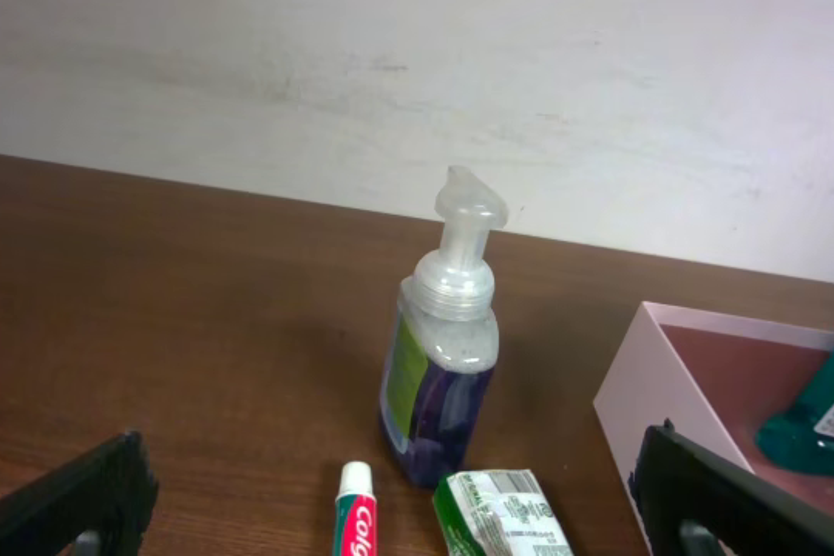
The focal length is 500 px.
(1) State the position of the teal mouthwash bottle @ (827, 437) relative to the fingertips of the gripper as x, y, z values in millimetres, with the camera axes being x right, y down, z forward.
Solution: (279, 69, 227)
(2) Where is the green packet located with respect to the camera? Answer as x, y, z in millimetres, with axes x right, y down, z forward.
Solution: (47, 114, 238)
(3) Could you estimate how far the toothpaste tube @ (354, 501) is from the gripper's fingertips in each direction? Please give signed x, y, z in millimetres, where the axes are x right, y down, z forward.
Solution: (-21, 77, 155)
